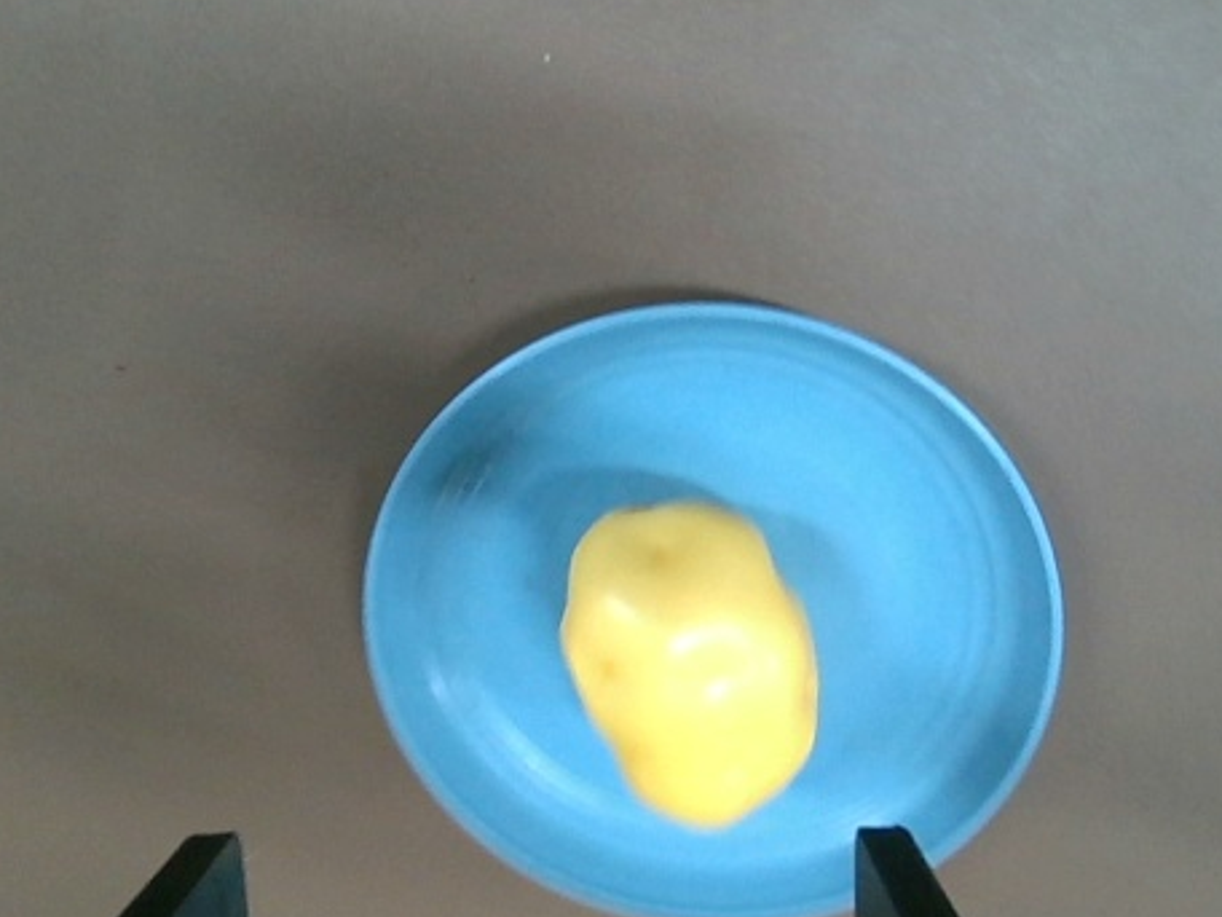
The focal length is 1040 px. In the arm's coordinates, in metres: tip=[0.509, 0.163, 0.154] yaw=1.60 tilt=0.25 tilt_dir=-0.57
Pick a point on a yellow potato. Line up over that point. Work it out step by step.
Yellow potato: at (687, 647)
Going straight down, the gripper lands at: (627, 598)
Offset right in the image ~ 0.015 m
Offset up in the image ~ -0.010 m
Image right, in the arm's axes = (cos(yaw), sin(yaw)) = (cos(1.60), sin(1.60)) = (-0.029, 1.000)
Image up, in the arm's axes = (-sin(yaw), cos(yaw)) = (-1.000, -0.029)
Move = offset right * image right + offset up * image up = 0.015 * (-0.029, 1.000) + (-0.010) * (-1.000, -0.029) = (0.010, 0.015) m
Target = tip + move = (0.509, 0.163) + (0.010, 0.015) = (0.519, 0.178) m
Length of the move = sqrt(0.010**2 + 0.015**2) = 0.018 m
Already lined up (within 0.02 m)? 0.018 < 0.02, so yes
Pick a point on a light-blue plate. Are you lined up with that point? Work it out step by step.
Light-blue plate: at (896, 513)
Going straight down, the gripper lands at: (627, 598)
Offset right in the image ~ 0.069 m
Offset up in the image ~ 0.006 m
Image right, in the arm's axes = (cos(yaw), sin(yaw)) = (cos(1.60), sin(1.60)) = (-0.029, 1.000)
Image up, in the arm's axes = (-sin(yaw), cos(yaw)) = (-1.000, -0.029)
Move = offset right * image right + offset up * image up = 0.069 * (-0.029, 1.000) + 0.006 * (-1.000, -0.029) = (-0.008, 0.069) m
Target = tip + move = (0.509, 0.163) + (-0.008, 0.069) = (0.501, 0.232) m
Length of the move = sqrt((-0.008)**2 + 0.069**2) = 0.069 m
Lined up (within 0.02 m)? 0.069 >= 0.02, so no
